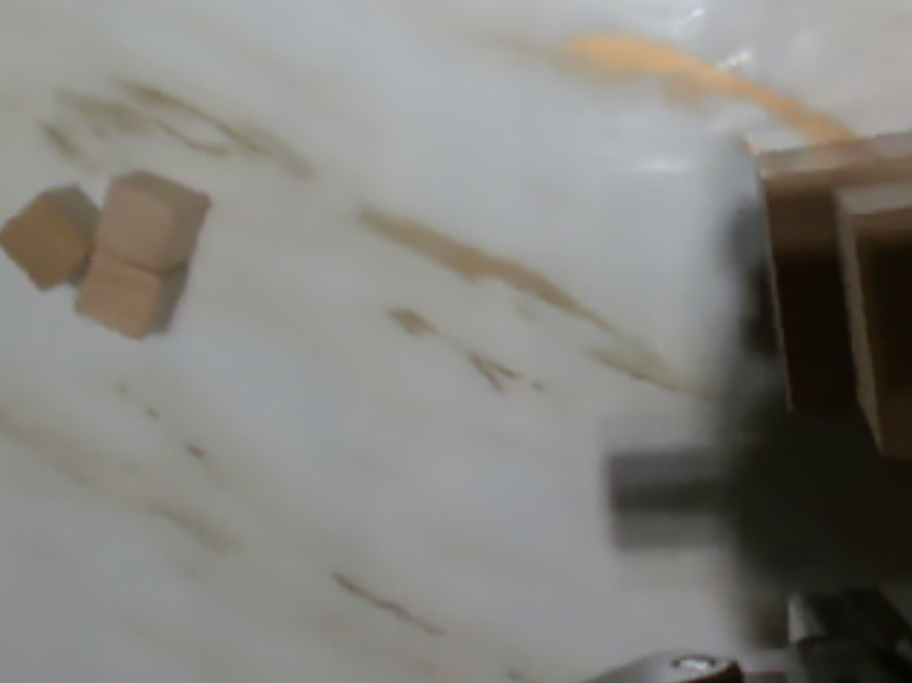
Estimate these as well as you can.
Prompt: Would the small tan block at pixel (44, 235) make it through a 4 centimeters-wide passage? (Y/N)
Response: Y

Prompt: How far away from the viewer does the small tan block at pixel (44, 235) sit? Roughly is fine.
Response: Depth: 35 centimeters.

